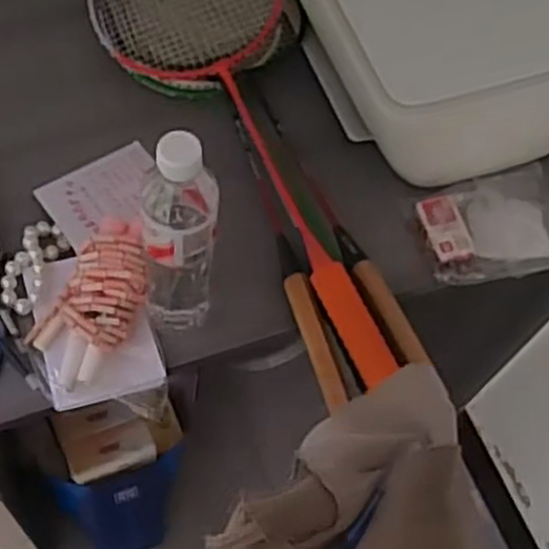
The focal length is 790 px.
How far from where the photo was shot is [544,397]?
129.0 centimetres

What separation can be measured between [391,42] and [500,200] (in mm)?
203

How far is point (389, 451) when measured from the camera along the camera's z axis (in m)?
0.367

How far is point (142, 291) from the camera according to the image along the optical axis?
0.718 m

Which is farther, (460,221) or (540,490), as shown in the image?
(540,490)

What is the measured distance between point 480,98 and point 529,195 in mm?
167

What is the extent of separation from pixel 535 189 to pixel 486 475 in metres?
0.741

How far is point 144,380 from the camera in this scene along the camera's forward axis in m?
0.702

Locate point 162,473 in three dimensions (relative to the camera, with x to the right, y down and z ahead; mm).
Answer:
(-174, 311, 1193)

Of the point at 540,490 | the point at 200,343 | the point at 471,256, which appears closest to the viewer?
the point at 200,343

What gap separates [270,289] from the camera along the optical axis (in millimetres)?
777

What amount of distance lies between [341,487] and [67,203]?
0.542 m

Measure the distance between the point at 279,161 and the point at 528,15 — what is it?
252mm

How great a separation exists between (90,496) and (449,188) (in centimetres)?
66.6

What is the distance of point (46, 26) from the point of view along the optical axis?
897 mm

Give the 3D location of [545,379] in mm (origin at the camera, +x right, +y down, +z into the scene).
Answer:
(415, 168, 1275)

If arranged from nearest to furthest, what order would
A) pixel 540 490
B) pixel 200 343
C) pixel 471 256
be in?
pixel 200 343
pixel 471 256
pixel 540 490

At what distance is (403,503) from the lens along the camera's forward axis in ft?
1.148

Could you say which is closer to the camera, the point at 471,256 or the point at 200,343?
the point at 200,343

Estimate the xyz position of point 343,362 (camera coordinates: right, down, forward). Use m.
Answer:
(0.061, 0.081, 0.725)

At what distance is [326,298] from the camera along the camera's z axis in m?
0.736

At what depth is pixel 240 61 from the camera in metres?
0.877

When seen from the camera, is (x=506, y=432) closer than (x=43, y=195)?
No
